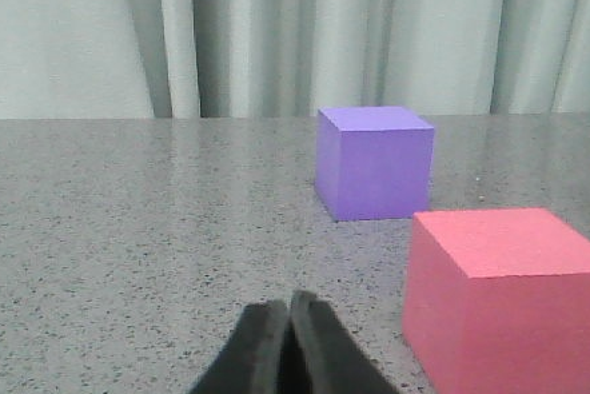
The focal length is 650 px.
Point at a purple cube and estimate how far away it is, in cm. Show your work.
Position in the image: (374, 150)
Opposite edges: (317, 163), (430, 163)
Size in the image = 430 - 317 = 113 px
Physical size ≈ 7.6 cm
Depth = focal length · physical size / size in the image = 650 · 7.6 / 113 = 43.7 cm
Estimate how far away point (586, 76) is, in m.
0.702
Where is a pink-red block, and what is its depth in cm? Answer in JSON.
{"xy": [514, 302], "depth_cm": 22.8}
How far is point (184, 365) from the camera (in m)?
0.268
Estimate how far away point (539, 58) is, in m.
0.683
